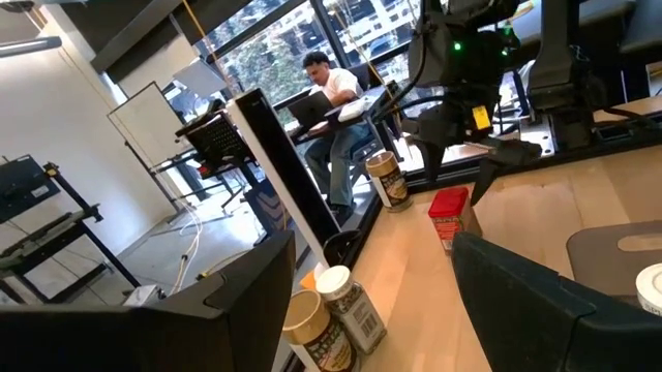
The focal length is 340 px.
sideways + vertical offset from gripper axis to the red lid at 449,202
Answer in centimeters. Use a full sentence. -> In the end effector's frame, pointing the fingers straight at the red lid at 449,202 calls for a shift of 14.7 centimeters right and 11.8 centimeters down.
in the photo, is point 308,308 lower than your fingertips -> Yes.
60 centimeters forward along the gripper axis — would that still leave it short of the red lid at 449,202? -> no
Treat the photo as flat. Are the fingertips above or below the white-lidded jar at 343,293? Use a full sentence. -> In the photo, the fingertips are above the white-lidded jar at 343,293.
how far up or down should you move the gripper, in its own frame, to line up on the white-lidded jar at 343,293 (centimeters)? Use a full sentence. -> The up/down offset of the white-lidded jar at 343,293 from the tool axis, in the end effector's frame, is 18.8 centimeters down.
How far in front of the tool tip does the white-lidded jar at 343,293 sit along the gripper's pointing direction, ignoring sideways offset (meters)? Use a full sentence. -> Depth-wise, along the approach, the white-lidded jar at 343,293 lies in front of the fingers by 0.223 meters.
